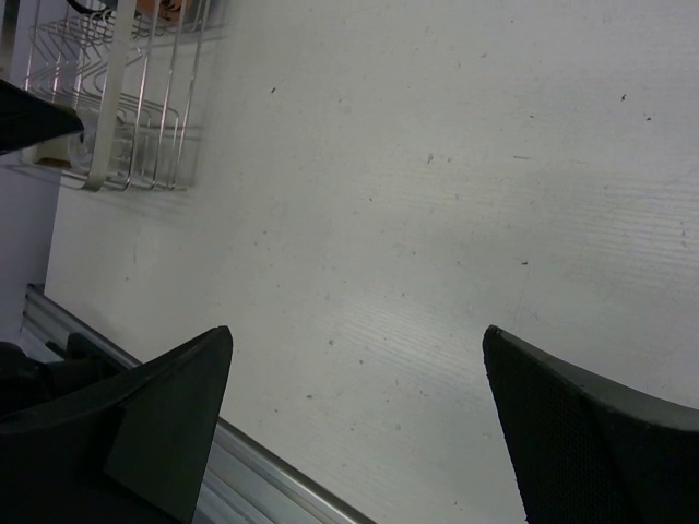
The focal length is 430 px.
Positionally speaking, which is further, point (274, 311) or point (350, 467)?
point (274, 311)

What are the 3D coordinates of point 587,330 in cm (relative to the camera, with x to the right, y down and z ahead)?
(12.9, 3.5, 24.1)

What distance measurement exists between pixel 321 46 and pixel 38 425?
0.37 m

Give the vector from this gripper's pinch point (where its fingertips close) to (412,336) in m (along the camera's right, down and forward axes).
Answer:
(0.040, 0.030, 0.155)

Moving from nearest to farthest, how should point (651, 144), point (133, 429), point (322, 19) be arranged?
1. point (133, 429)
2. point (651, 144)
3. point (322, 19)

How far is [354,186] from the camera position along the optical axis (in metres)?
0.34

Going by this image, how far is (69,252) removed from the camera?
0.64 metres

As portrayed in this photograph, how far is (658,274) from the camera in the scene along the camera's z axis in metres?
0.22

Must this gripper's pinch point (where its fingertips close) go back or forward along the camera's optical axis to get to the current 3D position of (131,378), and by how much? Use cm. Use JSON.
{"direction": "back", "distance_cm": 5.2}

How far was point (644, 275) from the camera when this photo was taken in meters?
0.23

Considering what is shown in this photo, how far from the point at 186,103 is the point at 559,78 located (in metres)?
0.40

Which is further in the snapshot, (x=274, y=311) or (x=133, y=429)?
(x=274, y=311)

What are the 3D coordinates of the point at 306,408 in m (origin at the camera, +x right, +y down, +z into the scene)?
(-0.043, 0.117, 0.358)

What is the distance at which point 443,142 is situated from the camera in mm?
296

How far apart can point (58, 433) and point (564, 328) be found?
0.25 m

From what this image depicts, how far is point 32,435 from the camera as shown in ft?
0.20

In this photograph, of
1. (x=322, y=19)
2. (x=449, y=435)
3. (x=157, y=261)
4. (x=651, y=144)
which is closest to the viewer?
(x=651, y=144)

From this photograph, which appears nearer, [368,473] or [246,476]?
[368,473]

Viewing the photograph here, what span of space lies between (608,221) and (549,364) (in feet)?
0.55

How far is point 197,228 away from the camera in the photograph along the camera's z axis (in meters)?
0.46

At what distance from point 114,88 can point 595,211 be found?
37.9 cm

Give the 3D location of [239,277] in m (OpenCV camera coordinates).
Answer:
(-0.114, 0.009, 0.413)

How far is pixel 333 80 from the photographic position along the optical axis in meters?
0.36

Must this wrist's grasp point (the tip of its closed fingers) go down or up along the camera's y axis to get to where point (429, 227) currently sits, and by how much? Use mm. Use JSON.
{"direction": "up", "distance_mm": 47}

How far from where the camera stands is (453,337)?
11.27 inches

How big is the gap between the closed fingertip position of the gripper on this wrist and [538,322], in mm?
153

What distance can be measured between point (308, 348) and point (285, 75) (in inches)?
9.69
